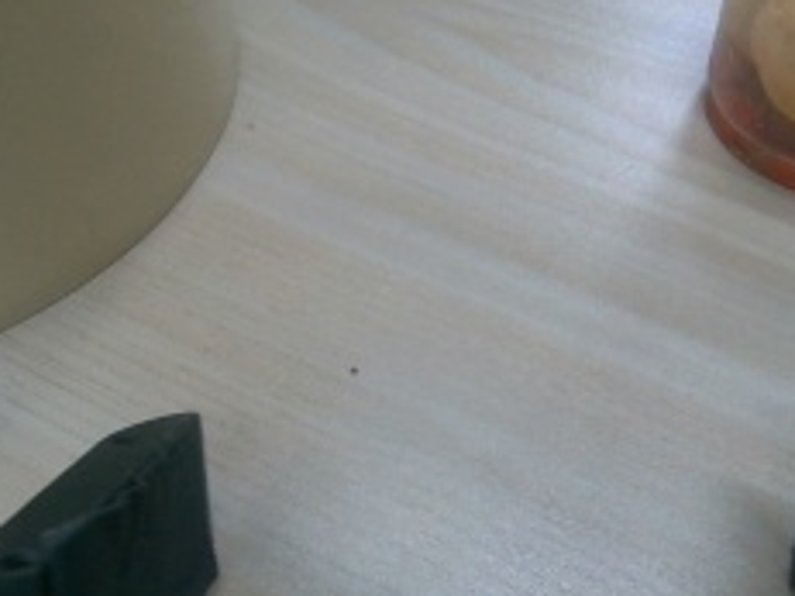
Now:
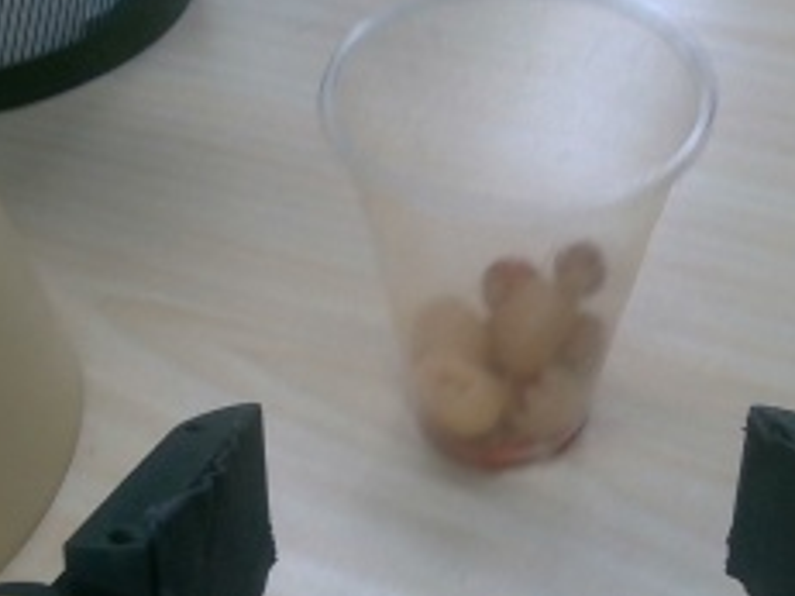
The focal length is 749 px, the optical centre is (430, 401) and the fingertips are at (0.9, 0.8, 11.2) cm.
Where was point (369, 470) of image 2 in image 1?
[650, 183]
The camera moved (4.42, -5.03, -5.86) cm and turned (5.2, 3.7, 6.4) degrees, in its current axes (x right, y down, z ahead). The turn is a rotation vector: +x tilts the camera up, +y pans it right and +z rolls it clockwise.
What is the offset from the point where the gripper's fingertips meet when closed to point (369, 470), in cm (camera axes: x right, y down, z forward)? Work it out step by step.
In image 1: (650, 183)
Lens distortion: small
Corrected for the turn = (650, 183) rotated by (-5.2, -3.7, -6.4) degrees = (573, 238)
Disparity in y = 238 − 470 = -232 px
Pixels from centre = 238 − 401 = -163 px
Depth = (focal length × move down − pixels from centre × move ahead) ÷ disparity = (749 × (-5.03) − (-163) × (-5.86)) ÷ (-232) = (-3767.47 − 955.18) ÷ (-232) = -4722.65 ÷ (-232) = 20.4 cm
Right of the camera = (x − centre x) × depth ÷ focal length = (369 − 430) × 20.4 ÷ 749 = -1.7 cm
Down from the camera = (y − centre y) × depth ÷ focal length = (470 − 401) × 20.4 ÷ 749 = 1.9 cm
Offset = (right, down, depth) − fingertips = (-1.7, 1.9, 20.4) − (0.9, 0.8, 11.2) = (-2.6, 1.1, 9.2) cm
Between the fingers? no
